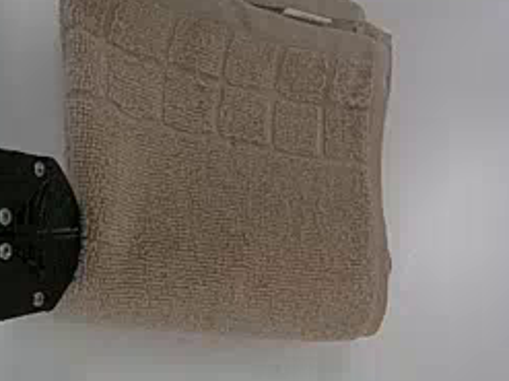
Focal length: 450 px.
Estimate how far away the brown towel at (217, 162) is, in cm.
23.7
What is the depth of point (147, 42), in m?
0.219
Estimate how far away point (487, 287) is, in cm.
31.3
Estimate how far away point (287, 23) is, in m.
0.239
